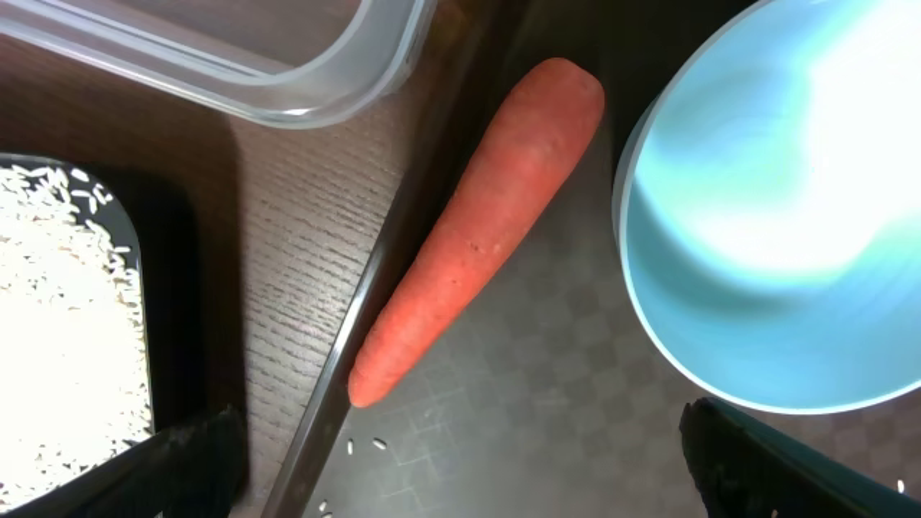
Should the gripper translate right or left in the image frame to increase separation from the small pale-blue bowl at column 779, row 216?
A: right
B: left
B
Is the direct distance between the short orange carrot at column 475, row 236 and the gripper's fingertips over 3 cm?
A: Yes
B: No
A
